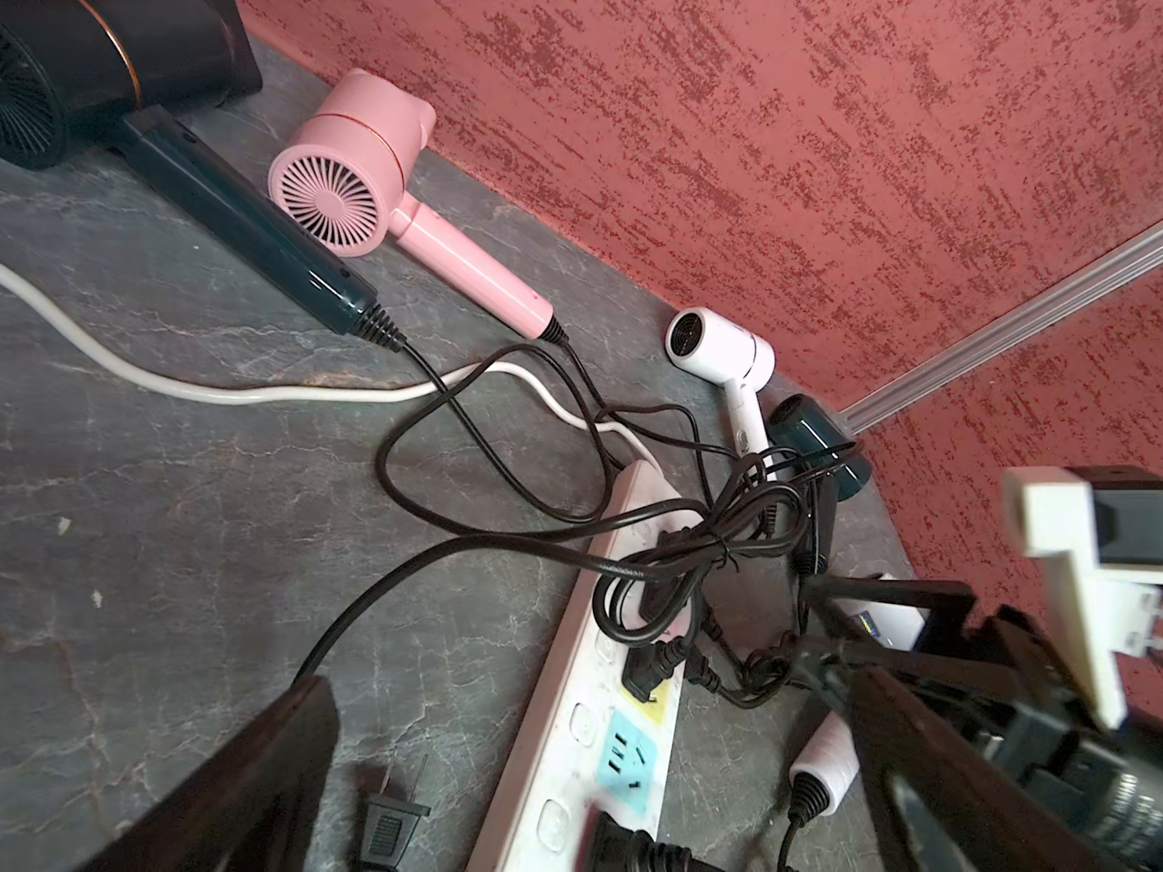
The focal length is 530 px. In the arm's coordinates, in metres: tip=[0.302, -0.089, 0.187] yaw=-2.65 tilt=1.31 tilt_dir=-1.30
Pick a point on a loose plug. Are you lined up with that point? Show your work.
Loose plug: pixel (387, 814)
Where the gripper would land, going straight down: (286, 817)
Gap right in the picture: about 0.032 m
Gap up in the picture: about 0.002 m
Picture right, in the arm's axes = (cos(yaw), sin(yaw)) = (cos(-2.65), sin(-2.65)) = (-0.882, -0.472)
Picture up, in the arm's axes = (-sin(yaw), cos(yaw)) = (0.472, -0.882)
Move = gap right * picture right + gap up * picture up = 0.032 * (-0.882, -0.472) + 0.002 * (0.472, -0.882) = (-0.027, -0.017) m
Goal = tip + move = (0.302, -0.089) + (-0.027, -0.017) = (0.275, -0.106) m
Distance to move = sqrt((-0.027)^2 + (-0.017)^2) = 0.032 m
Lined up (within 0.02 m)? 0.032 >= 0.02, so no
